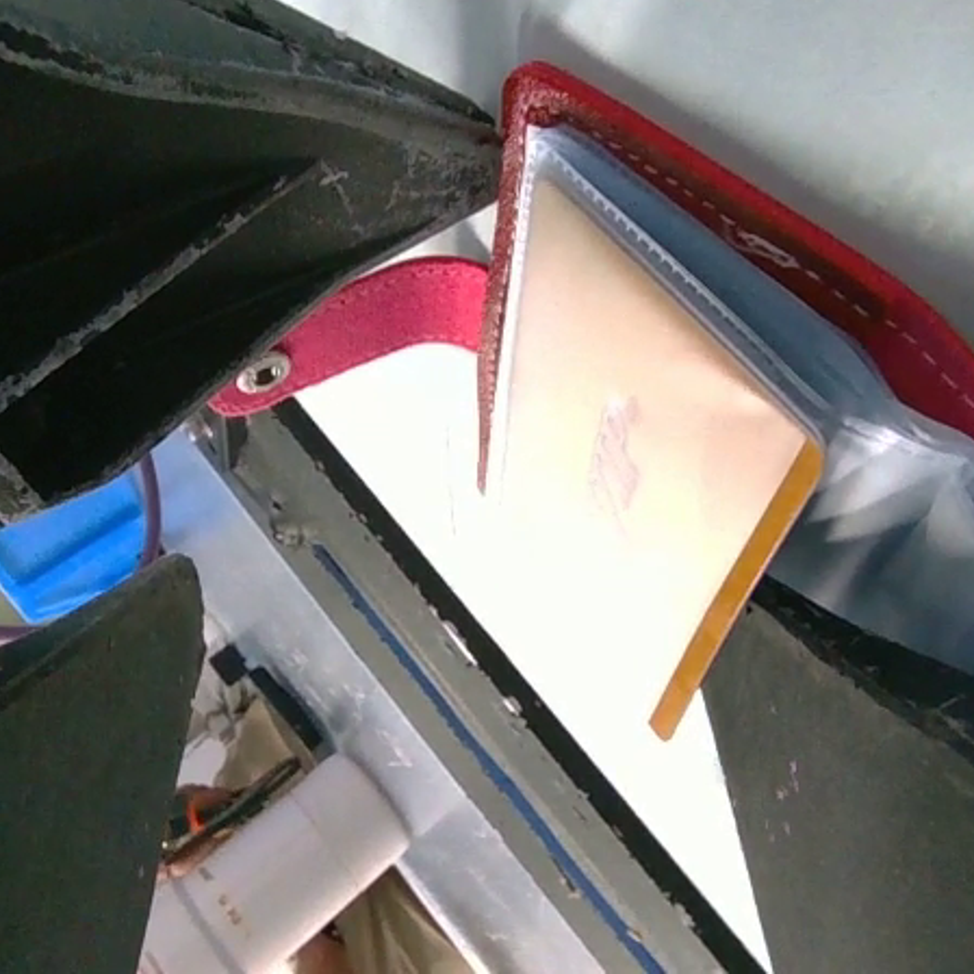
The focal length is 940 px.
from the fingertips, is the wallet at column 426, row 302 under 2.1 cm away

no

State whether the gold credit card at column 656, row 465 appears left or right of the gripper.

right

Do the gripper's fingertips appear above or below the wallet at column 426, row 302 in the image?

below

